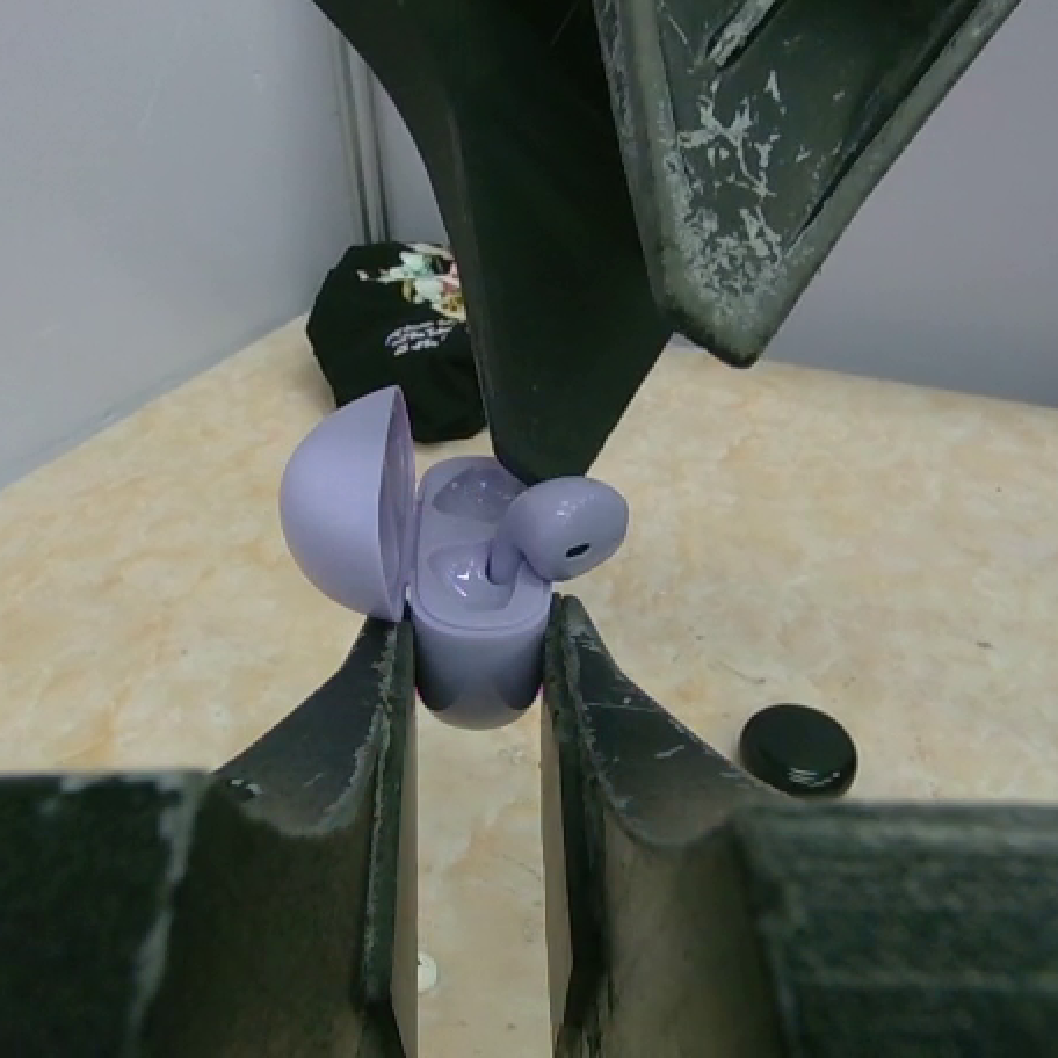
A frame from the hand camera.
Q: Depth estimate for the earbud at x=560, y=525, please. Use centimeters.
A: 12.3 cm.
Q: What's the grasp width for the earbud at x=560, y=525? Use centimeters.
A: 1.8 cm.
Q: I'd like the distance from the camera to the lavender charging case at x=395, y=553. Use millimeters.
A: 128 mm.
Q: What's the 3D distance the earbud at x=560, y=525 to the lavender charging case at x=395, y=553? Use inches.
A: 0.9 in.
